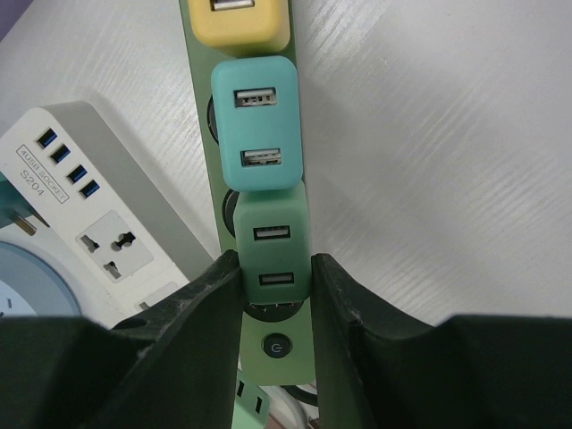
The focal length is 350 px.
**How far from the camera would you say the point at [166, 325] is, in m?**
0.03

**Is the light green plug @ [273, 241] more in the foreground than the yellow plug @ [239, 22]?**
no

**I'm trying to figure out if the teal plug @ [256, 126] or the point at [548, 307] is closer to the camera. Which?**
teal plug @ [256, 126]

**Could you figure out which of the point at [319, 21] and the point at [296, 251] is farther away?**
point at [319, 21]

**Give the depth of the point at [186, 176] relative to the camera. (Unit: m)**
0.20

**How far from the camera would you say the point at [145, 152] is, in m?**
0.20

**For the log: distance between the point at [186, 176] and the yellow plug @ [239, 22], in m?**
0.12

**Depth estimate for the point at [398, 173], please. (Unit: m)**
0.18

